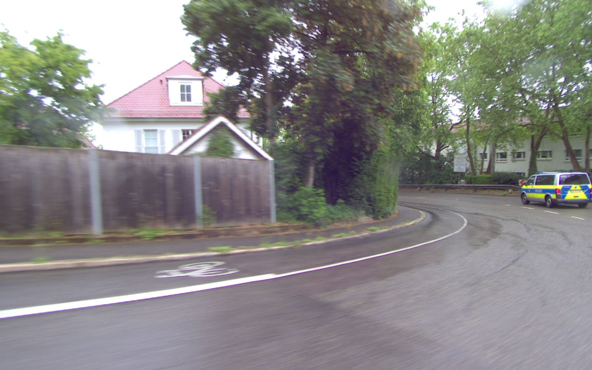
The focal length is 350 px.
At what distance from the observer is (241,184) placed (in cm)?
973

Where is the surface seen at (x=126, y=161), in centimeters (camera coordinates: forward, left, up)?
(789, 383, 50)

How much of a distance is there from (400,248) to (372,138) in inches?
182

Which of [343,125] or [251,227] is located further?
[343,125]

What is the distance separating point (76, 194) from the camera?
7.42 m

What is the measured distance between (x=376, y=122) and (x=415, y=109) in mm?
4329

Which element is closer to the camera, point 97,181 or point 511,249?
point 97,181

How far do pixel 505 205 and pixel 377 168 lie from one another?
39.4 feet

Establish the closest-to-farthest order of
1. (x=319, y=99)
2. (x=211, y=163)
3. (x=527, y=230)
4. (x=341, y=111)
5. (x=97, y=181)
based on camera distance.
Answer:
1. (x=97, y=181)
2. (x=211, y=163)
3. (x=319, y=99)
4. (x=527, y=230)
5. (x=341, y=111)

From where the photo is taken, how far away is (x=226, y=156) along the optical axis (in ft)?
30.7

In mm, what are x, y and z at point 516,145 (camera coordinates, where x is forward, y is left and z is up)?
(46904, -28783, 4969)

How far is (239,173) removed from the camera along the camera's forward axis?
31.7ft

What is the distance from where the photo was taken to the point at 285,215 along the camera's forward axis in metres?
11.0

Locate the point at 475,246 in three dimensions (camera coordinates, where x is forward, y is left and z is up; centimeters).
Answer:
(884, -441, -146)

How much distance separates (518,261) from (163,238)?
752cm

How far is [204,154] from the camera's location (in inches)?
353

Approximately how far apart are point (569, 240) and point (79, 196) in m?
12.2

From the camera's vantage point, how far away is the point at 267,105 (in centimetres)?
1127

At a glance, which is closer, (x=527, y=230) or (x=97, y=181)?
(x=97, y=181)

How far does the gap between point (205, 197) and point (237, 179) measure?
3.37 ft

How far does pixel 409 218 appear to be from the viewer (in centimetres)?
1481

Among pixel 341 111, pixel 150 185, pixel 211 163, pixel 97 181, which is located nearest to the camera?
pixel 97 181

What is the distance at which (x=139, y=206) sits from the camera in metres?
8.09
